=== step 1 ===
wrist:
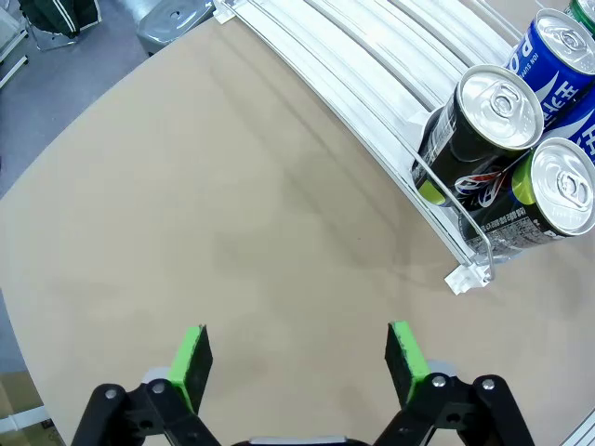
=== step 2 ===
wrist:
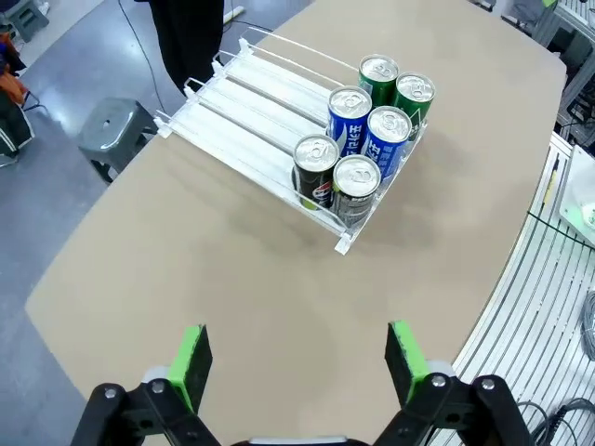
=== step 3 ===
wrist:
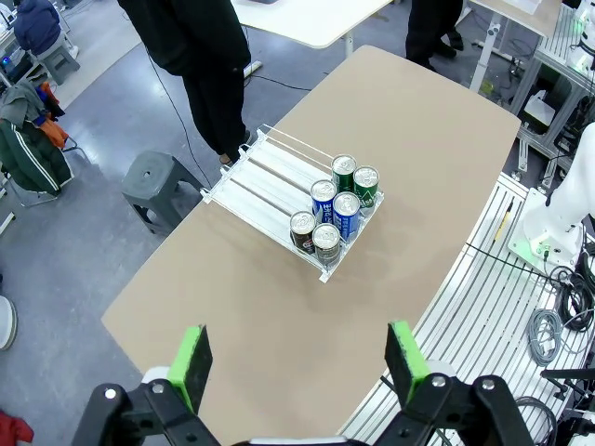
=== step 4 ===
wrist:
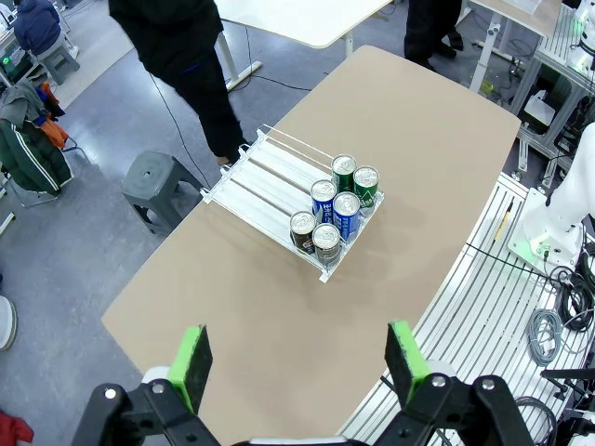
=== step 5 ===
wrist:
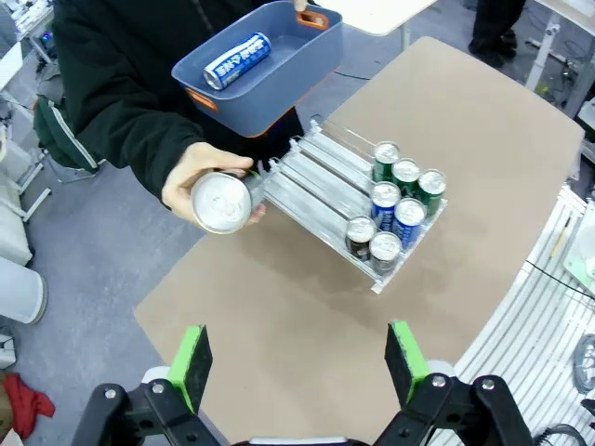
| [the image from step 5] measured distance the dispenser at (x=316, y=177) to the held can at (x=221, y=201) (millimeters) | 507 |
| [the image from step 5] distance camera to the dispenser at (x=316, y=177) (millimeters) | 770 |
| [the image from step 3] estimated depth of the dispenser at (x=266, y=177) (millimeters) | 836 |
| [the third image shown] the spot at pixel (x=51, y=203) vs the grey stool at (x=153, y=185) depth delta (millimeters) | 607 |
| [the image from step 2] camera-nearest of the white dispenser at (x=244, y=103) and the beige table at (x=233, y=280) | beige table |
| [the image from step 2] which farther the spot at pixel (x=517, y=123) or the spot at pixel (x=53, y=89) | spot at pixel (x=53, y=89) |
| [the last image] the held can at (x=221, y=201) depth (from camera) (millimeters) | 283 |
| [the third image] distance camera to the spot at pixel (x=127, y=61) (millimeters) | 2743 |
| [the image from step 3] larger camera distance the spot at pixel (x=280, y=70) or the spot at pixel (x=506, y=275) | spot at pixel (x=280, y=70) |
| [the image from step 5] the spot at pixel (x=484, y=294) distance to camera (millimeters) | 599 |
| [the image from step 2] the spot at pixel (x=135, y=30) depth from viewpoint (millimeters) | 2008 |
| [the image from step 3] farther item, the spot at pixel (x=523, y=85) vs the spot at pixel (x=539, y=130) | spot at pixel (x=539, y=130) |
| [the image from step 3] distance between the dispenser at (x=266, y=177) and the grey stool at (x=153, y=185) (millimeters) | 869 |
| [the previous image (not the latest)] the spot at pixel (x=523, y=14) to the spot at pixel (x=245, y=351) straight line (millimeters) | 1813 |
